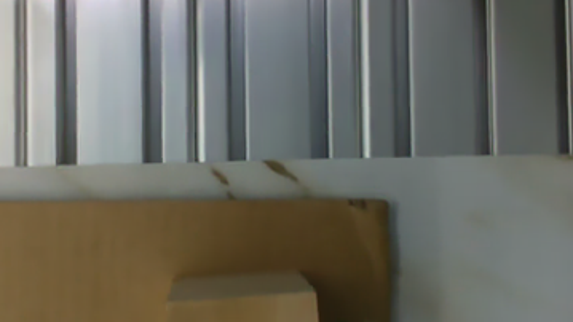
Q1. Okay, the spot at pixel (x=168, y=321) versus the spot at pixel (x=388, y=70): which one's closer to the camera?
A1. the spot at pixel (x=168, y=321)

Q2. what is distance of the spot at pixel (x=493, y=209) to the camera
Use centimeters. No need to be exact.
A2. 35 centimetres

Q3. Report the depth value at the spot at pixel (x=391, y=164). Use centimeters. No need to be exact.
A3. 34 centimetres

